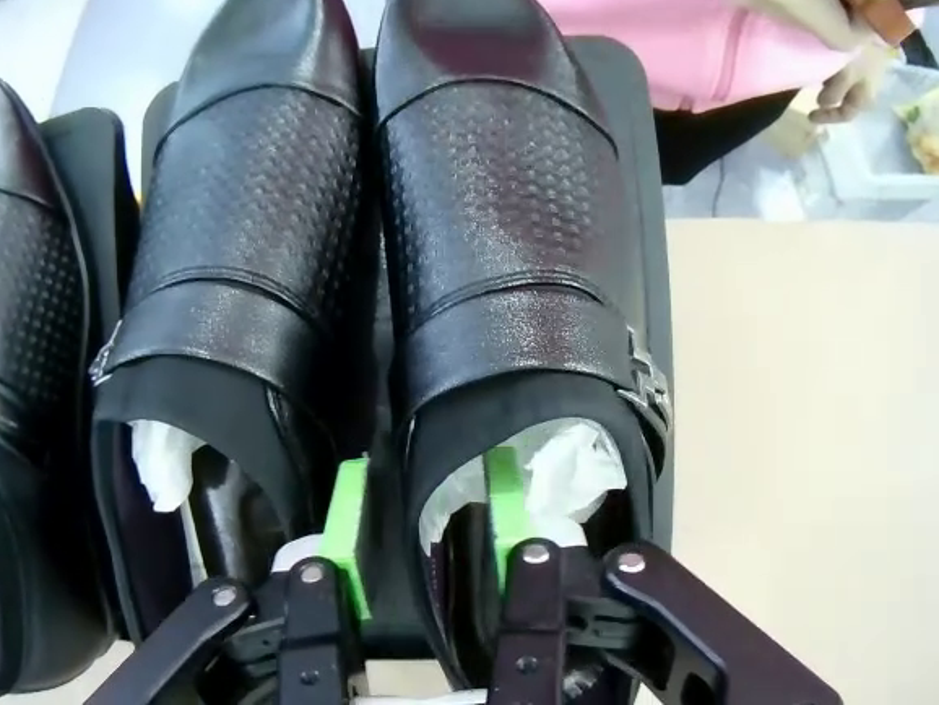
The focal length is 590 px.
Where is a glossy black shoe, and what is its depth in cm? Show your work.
Pixel: (510, 210)
Edge pixels: (396, 326), (642, 304)
Size in the image = sqrt((642 - 396)^2 + (326 - 304)^2) = 247 px
Real size ≈ 6.4 cm
Distance from the camera = focal length * real size / size in the image = 590 * 6.4 / 247 = 15.3 cm
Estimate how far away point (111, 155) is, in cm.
22.8
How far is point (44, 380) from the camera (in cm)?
19.1
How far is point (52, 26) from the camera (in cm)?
158.9
